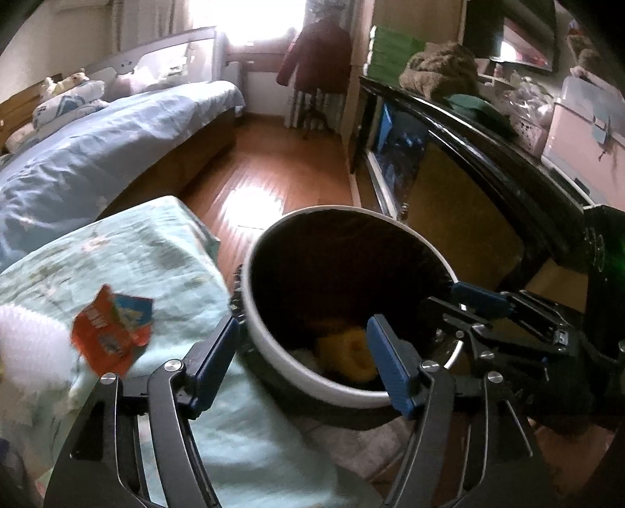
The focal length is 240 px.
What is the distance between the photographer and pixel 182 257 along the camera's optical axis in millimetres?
221

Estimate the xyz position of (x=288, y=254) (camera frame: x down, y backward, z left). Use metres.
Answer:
(-0.003, -0.250, 0.013)

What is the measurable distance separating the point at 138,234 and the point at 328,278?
242 millimetres

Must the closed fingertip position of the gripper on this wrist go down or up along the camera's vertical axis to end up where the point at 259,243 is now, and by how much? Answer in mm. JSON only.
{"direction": "up", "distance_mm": 47}

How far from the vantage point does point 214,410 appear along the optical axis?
0.441 feet

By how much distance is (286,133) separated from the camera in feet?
6.413

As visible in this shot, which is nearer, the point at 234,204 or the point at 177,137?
the point at 177,137

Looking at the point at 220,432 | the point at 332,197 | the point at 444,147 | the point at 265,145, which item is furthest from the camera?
the point at 265,145

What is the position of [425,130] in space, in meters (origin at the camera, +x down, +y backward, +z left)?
(-0.319, -0.490, -0.314)

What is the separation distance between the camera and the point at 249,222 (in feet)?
3.500

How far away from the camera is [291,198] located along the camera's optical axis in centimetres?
123.4

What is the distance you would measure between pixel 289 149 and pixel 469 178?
1.605 metres

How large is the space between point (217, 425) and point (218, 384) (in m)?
0.080

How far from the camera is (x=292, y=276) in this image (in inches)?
10.65

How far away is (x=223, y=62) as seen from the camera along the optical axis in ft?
4.056

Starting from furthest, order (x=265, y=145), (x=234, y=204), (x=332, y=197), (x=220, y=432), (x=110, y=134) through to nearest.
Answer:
(x=265, y=145) > (x=332, y=197) > (x=234, y=204) > (x=110, y=134) > (x=220, y=432)

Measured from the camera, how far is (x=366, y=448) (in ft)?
1.042

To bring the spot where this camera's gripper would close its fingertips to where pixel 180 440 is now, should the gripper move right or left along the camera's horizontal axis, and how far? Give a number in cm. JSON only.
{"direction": "left", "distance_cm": 3.1}

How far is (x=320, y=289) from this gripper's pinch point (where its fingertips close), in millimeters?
173

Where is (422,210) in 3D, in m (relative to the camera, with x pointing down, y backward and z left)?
(-0.094, -0.435, -0.245)

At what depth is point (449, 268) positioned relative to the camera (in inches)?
8.42

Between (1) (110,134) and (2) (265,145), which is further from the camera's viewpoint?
(2) (265,145)

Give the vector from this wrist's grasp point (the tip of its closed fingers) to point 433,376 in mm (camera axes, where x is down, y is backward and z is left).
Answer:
(6, 65, -45)

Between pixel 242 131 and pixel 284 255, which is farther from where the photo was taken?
pixel 242 131

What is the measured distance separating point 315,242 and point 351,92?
5.755ft

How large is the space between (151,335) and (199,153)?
1.220 metres

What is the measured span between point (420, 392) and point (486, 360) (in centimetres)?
4.6
